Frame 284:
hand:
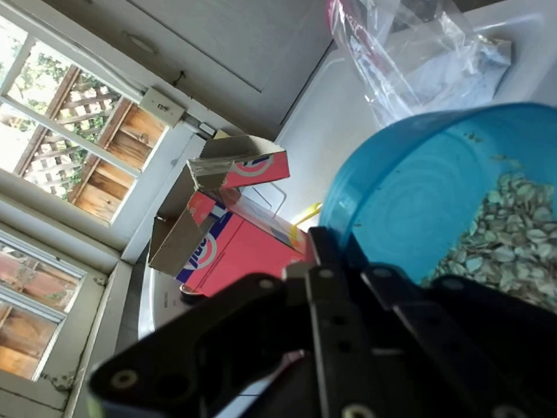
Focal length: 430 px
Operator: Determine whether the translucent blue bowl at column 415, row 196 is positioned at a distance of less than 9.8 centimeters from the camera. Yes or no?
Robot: No
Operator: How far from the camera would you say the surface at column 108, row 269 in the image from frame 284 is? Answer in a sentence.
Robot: The estimated depth of the surface at column 108, row 269 in the image from frame 284 from the camera is 117.5 centimeters.
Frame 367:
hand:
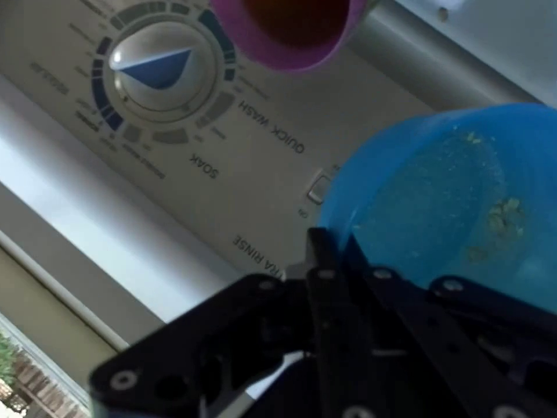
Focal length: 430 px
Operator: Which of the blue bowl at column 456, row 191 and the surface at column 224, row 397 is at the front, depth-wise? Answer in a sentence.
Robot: The nearer to the camera, of the blue bowl at column 456, row 191 and the surface at column 224, row 397, is the surface at column 224, row 397.
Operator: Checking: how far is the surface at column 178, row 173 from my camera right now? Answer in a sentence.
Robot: The surface at column 178, row 173 has a depth from the camera of 25.2 centimeters.
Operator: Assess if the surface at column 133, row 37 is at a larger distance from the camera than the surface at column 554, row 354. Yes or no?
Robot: Yes
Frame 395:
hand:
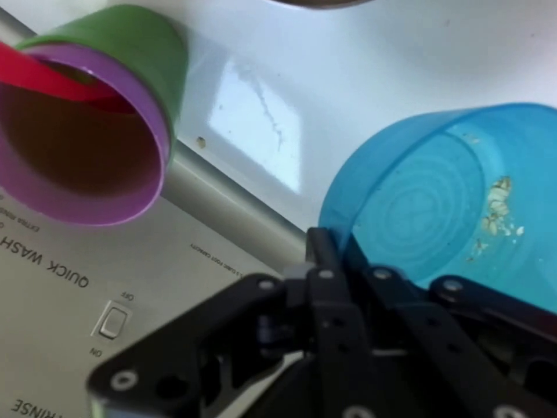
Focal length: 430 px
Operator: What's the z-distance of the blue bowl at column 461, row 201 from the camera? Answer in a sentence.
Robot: The z-distance from the camera to the blue bowl at column 461, row 201 is 19.9 centimeters.
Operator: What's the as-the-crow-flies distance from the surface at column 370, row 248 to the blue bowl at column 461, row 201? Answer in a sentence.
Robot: The surface at column 370, row 248 and the blue bowl at column 461, row 201 are 4.6 centimeters apart.
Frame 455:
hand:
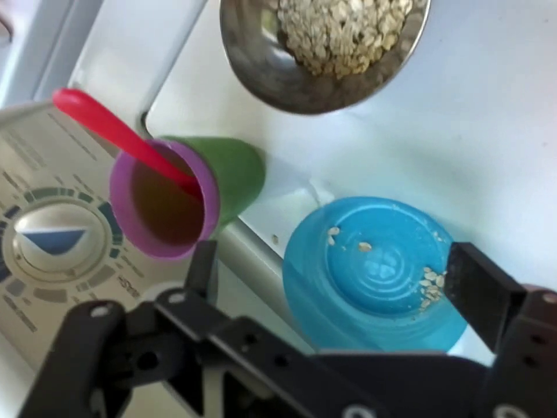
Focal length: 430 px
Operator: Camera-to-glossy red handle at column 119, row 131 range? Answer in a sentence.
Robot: The depth of the glossy red handle at column 119, row 131 is 23.4 centimeters.
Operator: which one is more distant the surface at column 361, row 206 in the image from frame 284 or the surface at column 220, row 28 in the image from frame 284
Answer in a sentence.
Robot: Checking the surface at column 361, row 206 in the image from frame 284 against the surface at column 220, row 28 in the image from frame 284, the farther from the camera turns out to be the surface at column 220, row 28 in the image from frame 284.
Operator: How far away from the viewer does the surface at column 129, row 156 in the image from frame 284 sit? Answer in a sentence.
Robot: The range from the camera to the surface at column 129, row 156 in the image from frame 284 is 239.6 centimeters.
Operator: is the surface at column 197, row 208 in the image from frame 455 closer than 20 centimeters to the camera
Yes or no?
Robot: No
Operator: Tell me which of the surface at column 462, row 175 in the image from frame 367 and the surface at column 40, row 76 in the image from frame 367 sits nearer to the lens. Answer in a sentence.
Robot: Checking the surface at column 462, row 175 in the image from frame 367 against the surface at column 40, row 76 in the image from frame 367, the one with less depth is the surface at column 462, row 175 in the image from frame 367.
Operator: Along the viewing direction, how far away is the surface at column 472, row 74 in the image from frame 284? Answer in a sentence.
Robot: As far as I can tell, the surface at column 472, row 74 in the image from frame 284 is 47.7 centimeters from the camera.
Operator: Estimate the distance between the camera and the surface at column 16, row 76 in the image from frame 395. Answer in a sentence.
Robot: The camera is separated from the surface at column 16, row 76 in the image from frame 395 by 13.2 centimeters.
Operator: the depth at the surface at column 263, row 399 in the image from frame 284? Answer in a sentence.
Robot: The depth of the surface at column 263, row 399 in the image from frame 284 is 8.3 centimeters.
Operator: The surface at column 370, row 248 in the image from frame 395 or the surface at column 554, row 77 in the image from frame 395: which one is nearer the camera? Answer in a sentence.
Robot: Weighing the surface at column 370, row 248 in the image from frame 395 against the surface at column 554, row 77 in the image from frame 395 for camera distance, the nearer is the surface at column 370, row 248 in the image from frame 395.
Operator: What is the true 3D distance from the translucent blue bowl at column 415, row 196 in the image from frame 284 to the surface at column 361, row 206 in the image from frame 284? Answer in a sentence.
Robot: Between the translucent blue bowl at column 415, row 196 in the image from frame 284 and the surface at column 361, row 206 in the image from frame 284, the distance is 5.8 centimeters.
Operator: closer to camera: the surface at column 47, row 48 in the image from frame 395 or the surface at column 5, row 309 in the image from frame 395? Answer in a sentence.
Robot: Between the surface at column 47, row 48 in the image from frame 395 and the surface at column 5, row 309 in the image from frame 395, the one more in the foreground is the surface at column 47, row 48 in the image from frame 395.
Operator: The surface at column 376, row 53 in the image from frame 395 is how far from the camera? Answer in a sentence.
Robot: The surface at column 376, row 53 in the image from frame 395 has a depth from the camera of 23.6 centimeters.
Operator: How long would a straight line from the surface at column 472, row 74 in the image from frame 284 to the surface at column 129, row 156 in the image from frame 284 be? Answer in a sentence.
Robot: The 3D distance between the surface at column 472, row 74 in the image from frame 284 and the surface at column 129, row 156 in the image from frame 284 comes to 220.0 centimeters.
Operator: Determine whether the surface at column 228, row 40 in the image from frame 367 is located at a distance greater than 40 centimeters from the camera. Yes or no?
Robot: No
